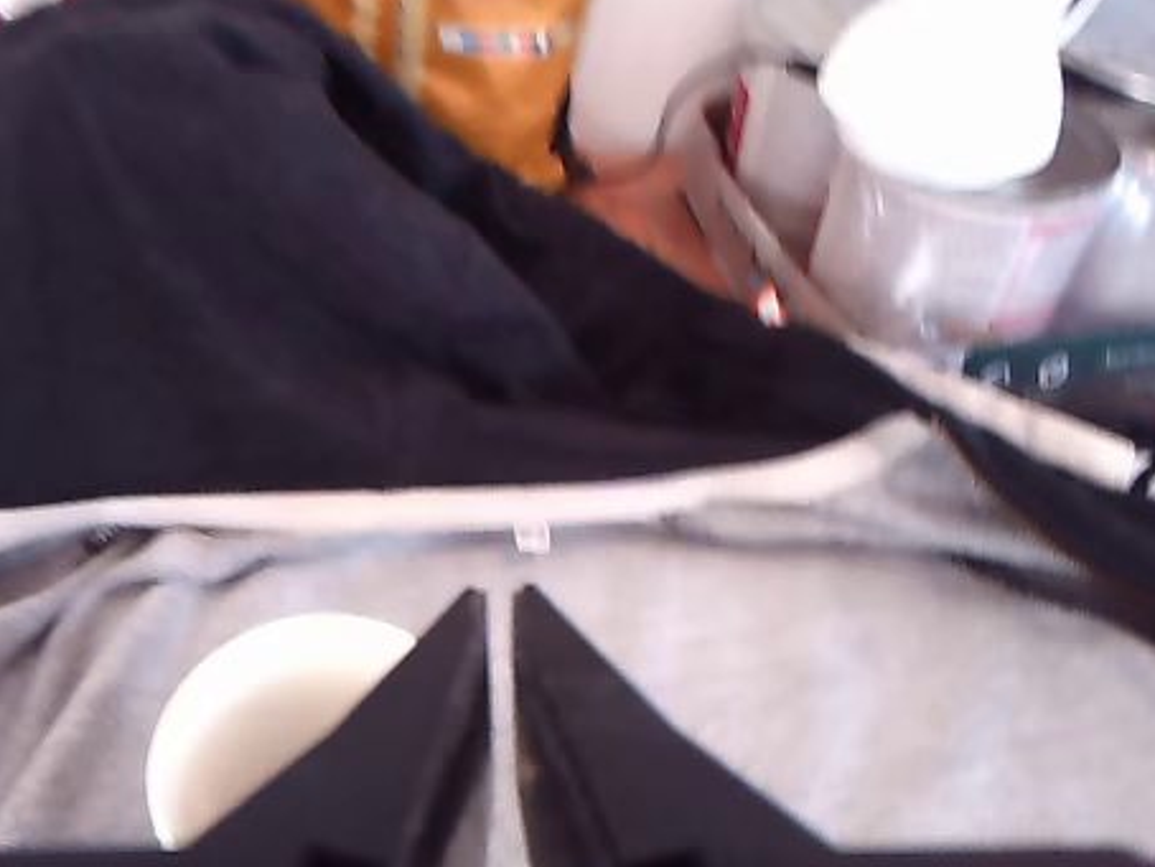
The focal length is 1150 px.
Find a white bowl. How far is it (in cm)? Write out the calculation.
Location: (273, 720)
Endpoints: (145, 791), (365, 617)
Span in pixels = √((365 - 145)² + (791 - 617)²) = 280 px
True span ≈ 7.4 cm
Depth = focal length × true span / span in pixels = 1150 × 7.4 / 280 = 30.4 cm
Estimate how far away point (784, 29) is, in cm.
50.1
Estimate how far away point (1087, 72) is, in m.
0.47
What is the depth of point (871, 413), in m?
0.43
